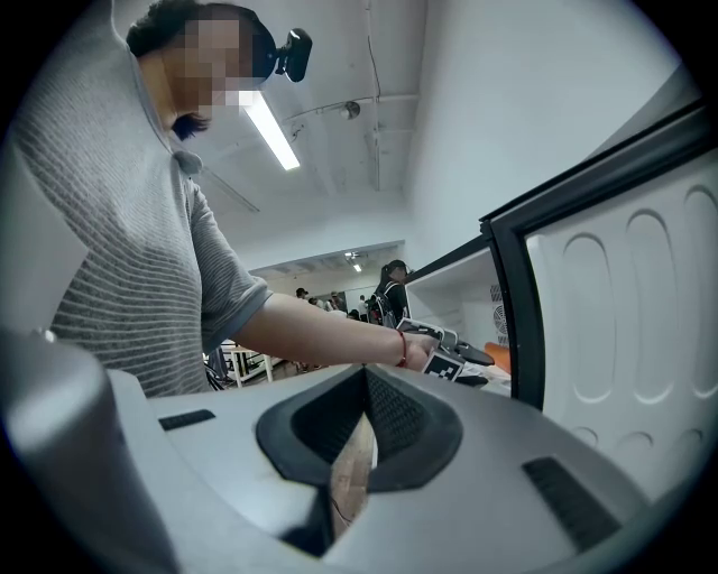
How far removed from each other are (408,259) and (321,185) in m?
1.988

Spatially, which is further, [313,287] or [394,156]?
[313,287]

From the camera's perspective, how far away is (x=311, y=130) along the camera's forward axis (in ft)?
5.229

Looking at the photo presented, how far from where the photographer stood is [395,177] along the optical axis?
8.415ft

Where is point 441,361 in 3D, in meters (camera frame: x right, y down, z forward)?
(0.107, 0.105, 0.203)

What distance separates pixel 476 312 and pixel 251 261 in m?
3.493

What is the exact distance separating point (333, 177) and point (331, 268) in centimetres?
214.7

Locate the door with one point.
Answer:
(629, 304)

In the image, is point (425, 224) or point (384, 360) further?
point (425, 224)

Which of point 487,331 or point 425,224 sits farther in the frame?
point 425,224

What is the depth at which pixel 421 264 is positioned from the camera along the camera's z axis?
270.8 cm

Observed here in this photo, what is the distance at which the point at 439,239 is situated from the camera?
1868 millimetres

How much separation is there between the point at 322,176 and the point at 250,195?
4.647 ft

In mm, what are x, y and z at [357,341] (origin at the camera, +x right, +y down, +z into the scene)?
(-6, 86, 243)

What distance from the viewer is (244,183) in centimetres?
224.5

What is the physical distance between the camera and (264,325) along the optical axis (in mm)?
214

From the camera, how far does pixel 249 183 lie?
2.281 metres

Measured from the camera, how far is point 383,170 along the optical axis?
2.384 m
